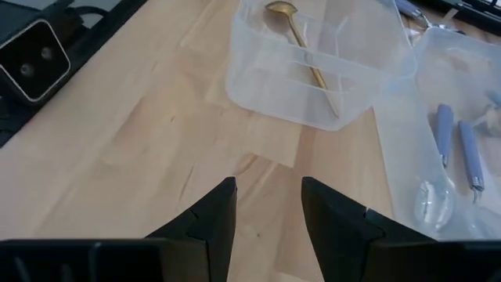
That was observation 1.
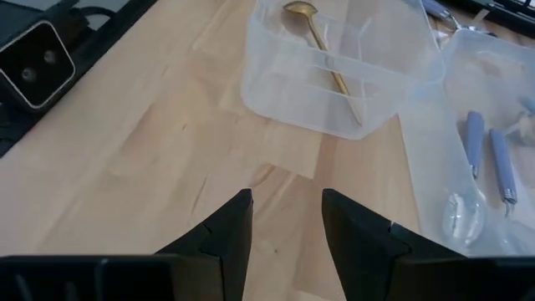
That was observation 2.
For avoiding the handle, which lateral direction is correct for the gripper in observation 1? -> left
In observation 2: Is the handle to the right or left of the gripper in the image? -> right
